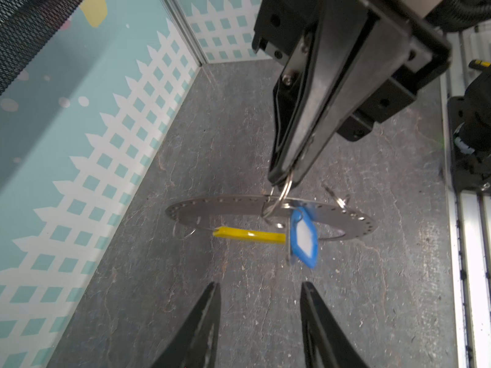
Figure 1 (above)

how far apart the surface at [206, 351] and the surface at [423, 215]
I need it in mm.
412 millimeters.
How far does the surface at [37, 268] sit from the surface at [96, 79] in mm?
417 millimeters.
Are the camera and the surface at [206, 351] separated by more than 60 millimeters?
Yes.
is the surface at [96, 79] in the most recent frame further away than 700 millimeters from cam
No.
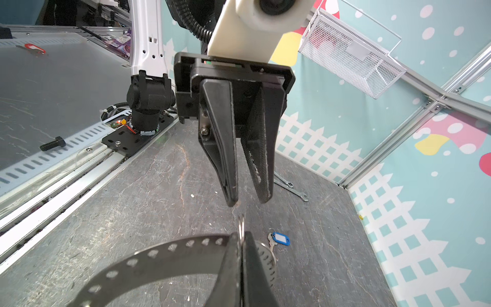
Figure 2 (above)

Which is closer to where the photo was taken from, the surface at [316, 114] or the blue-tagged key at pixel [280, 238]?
The blue-tagged key at pixel [280, 238].
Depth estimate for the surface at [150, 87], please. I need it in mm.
366 millimeters.
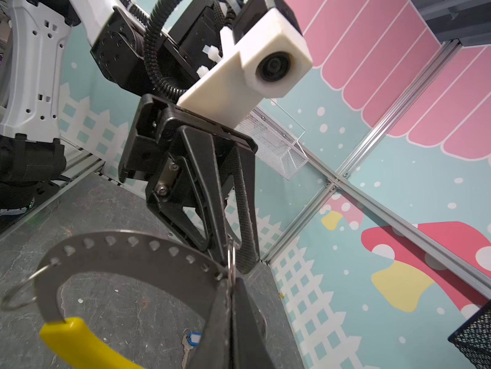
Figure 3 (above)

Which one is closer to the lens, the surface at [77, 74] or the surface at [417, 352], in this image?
The surface at [417, 352].
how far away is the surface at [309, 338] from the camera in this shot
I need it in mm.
637 millimeters.
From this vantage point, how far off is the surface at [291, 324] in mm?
695 millimeters.
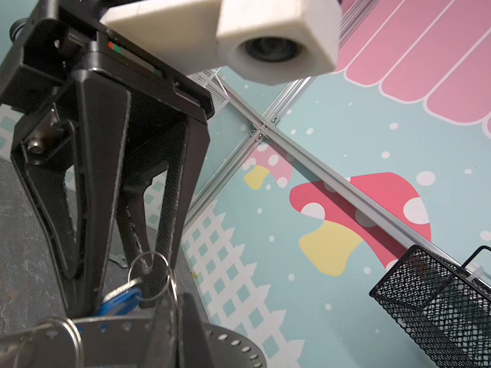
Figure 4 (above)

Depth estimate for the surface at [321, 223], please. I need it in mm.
711 millimeters.
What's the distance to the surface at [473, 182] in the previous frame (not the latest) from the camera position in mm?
518 millimeters.
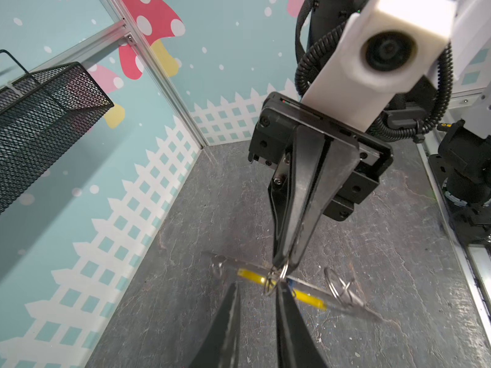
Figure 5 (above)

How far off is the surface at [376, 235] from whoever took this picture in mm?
394 millimeters.
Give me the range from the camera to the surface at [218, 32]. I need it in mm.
576 millimeters.
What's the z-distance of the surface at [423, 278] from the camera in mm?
325 millimeters.
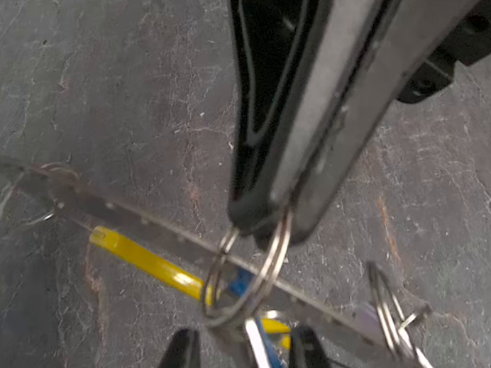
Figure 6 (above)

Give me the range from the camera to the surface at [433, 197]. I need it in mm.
412 millimeters.
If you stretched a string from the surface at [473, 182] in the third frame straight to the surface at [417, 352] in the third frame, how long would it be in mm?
377 millimeters.
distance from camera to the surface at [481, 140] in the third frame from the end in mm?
609 millimeters.
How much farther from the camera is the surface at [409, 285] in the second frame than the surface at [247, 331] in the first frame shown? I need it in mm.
78 millimeters.
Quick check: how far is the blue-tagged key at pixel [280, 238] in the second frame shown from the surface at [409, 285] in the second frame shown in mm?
372 millimeters.
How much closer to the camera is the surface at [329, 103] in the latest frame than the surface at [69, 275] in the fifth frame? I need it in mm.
417 millimeters.
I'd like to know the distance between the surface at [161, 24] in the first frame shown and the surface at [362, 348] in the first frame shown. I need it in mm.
882 millimeters.
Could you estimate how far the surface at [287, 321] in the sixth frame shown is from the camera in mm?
121 millimeters.
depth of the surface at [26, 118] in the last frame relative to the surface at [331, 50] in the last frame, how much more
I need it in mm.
439 millimeters.
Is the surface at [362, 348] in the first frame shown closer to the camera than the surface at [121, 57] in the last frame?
Yes.
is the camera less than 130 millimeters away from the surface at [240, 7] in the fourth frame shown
Yes.
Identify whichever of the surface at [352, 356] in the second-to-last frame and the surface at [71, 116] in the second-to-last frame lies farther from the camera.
The surface at [71, 116] in the second-to-last frame.
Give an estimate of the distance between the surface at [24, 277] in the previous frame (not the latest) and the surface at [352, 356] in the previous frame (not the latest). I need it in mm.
614 millimeters.
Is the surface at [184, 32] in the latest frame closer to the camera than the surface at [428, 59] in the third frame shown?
Yes.
